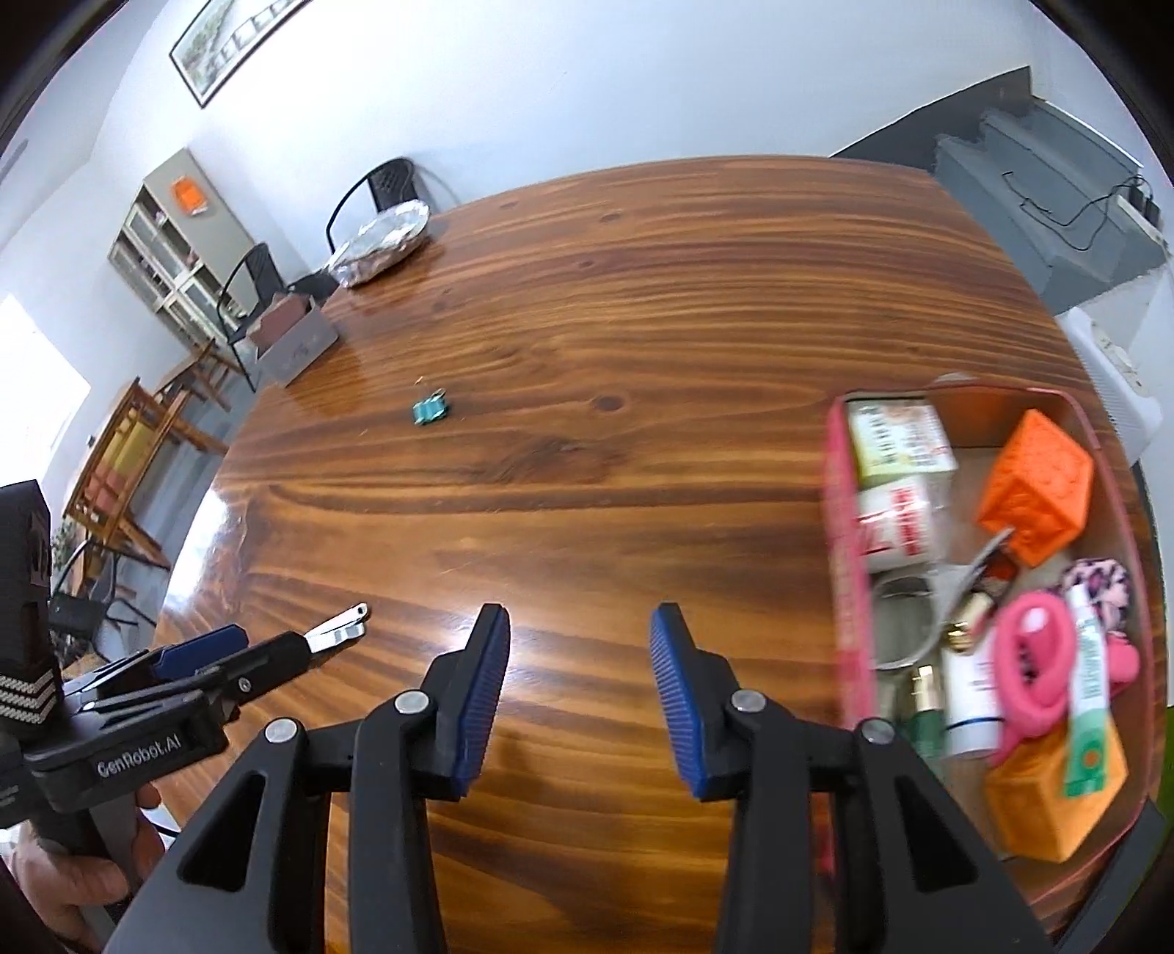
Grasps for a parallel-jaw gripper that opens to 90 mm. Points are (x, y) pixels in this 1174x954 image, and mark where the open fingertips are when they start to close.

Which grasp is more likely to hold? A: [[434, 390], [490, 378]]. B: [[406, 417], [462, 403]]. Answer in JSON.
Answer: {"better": "B", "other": "misses"}

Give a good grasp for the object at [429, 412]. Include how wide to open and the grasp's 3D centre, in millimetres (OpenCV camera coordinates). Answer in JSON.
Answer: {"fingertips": [[408, 420], [458, 404]], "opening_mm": 49, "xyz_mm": [-118, -72, 350]}

